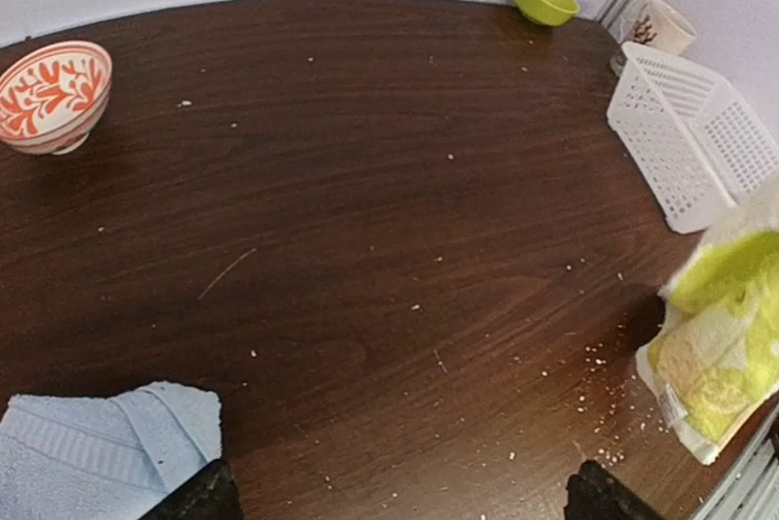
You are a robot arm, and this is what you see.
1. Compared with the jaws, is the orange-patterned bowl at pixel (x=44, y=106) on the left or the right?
Left, that's it.
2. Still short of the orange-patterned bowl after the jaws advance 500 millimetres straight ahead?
Nope
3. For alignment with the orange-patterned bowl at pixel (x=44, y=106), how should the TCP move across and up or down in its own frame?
It's 316 millimetres to the left and 97 millimetres up in the gripper's frame.
